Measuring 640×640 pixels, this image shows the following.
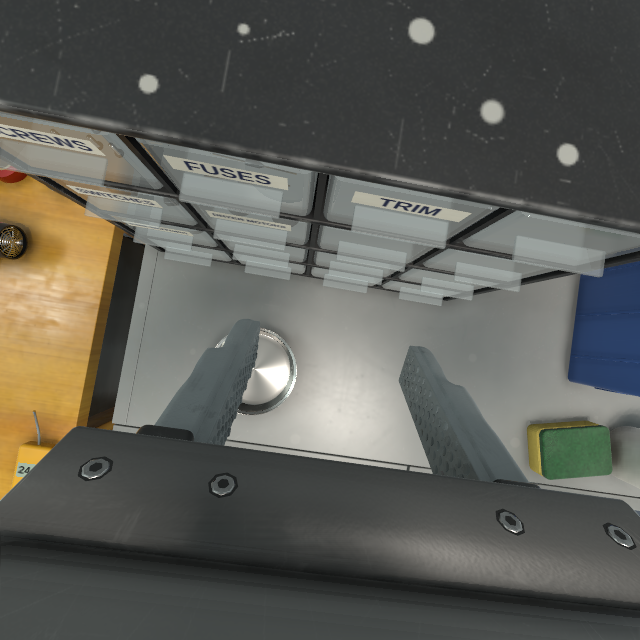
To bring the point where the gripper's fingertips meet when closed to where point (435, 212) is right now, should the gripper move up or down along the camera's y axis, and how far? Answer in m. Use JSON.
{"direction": "up", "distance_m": 0.073}

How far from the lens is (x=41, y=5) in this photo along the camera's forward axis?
0.470 ft

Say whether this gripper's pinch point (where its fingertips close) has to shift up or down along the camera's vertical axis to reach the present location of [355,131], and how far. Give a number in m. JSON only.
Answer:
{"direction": "up", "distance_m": 0.102}

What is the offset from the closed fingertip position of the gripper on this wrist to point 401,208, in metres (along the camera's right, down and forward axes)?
(0.039, -0.076, 0.026)

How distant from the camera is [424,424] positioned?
11.9cm

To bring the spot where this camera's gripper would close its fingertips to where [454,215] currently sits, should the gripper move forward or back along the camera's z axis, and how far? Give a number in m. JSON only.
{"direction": "forward", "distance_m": 0.024}

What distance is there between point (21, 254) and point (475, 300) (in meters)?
0.666

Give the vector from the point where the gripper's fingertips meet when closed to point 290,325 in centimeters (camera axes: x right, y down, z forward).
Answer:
(-4.6, -0.7, 29.2)

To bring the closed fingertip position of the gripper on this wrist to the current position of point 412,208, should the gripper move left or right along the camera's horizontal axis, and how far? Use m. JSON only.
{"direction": "right", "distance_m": 0.044}

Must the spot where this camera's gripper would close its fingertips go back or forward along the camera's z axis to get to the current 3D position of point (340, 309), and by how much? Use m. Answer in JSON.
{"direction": "forward", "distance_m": 0.298}

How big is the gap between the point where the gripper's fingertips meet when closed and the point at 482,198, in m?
0.102

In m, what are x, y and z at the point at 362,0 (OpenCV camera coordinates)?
(0.020, -0.150, 0.153)

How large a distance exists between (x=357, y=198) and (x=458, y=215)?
0.055 m

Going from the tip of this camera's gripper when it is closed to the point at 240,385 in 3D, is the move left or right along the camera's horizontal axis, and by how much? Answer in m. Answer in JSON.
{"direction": "left", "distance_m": 0.033}

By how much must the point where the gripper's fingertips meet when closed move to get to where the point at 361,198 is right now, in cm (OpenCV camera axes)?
(1.6, -7.9, 2.2)

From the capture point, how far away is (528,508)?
0.061 m

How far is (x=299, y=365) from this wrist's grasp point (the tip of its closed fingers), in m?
0.297

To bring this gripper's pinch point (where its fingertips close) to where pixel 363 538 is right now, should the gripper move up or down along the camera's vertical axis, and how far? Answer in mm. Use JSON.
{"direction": "down", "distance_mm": 19}

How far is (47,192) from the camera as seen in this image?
1.663ft
